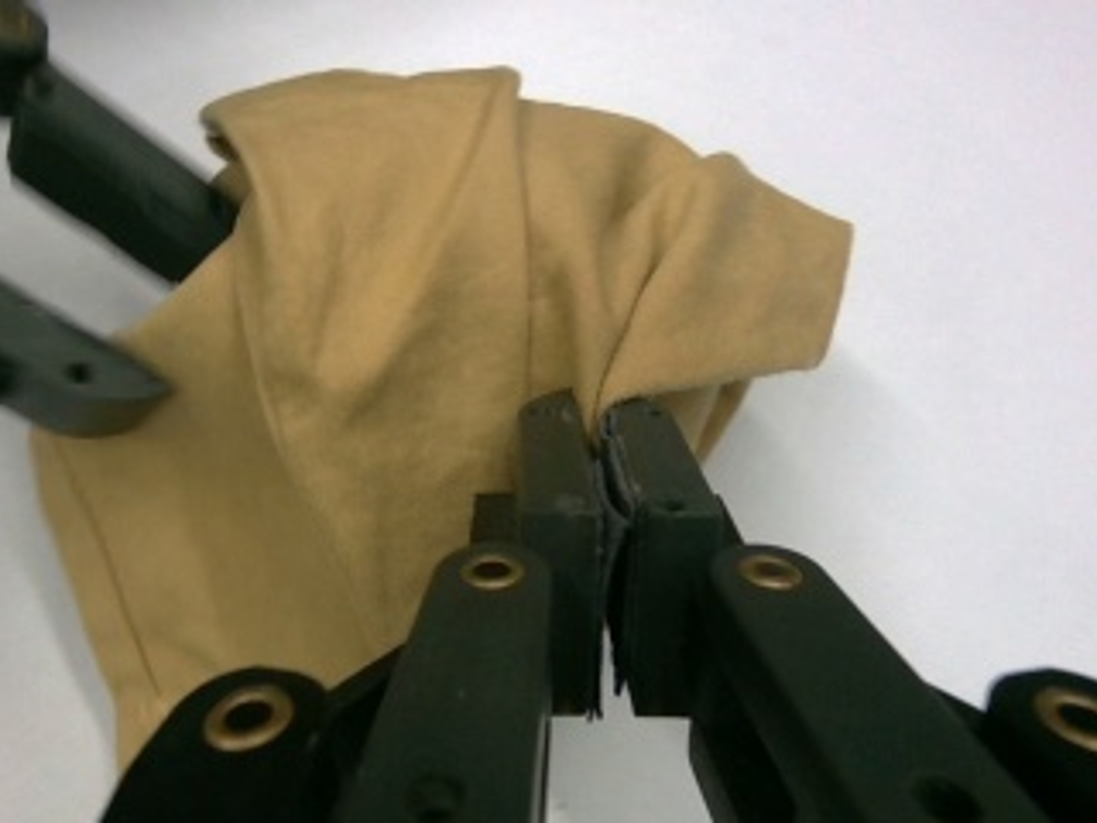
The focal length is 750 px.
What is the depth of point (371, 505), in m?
0.10
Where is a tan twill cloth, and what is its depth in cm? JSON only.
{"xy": [488, 248], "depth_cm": 10.5}
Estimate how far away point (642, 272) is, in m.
0.12
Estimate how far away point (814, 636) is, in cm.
6.2
